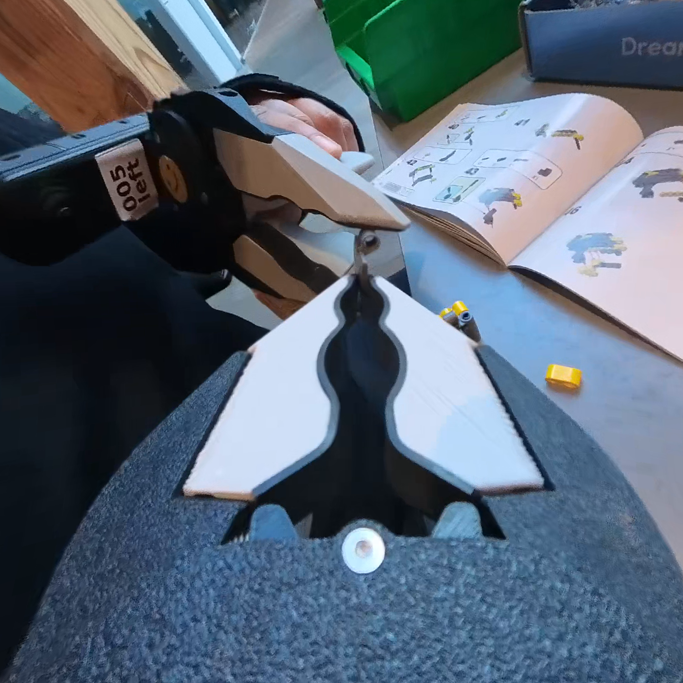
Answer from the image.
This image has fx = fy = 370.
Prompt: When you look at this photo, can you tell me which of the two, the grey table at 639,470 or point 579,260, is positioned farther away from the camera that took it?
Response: Point 579,260.

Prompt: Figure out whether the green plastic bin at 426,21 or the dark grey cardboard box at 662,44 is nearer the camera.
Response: The dark grey cardboard box.

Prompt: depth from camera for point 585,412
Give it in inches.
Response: Around 6.7 inches.

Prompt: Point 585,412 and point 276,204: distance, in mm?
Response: Around 189 millimetres.

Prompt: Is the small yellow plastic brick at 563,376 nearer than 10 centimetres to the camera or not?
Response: No.

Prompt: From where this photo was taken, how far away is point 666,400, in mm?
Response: Around 155 millimetres.

